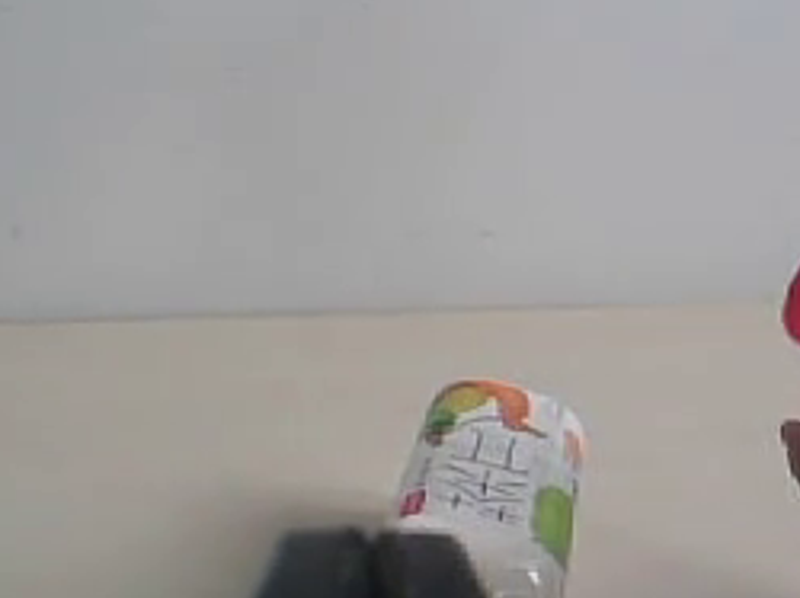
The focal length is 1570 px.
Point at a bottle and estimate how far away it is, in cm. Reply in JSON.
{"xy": [491, 481], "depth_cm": 51.6}
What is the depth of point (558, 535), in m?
0.505
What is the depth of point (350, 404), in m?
0.685
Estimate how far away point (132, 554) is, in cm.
54.7
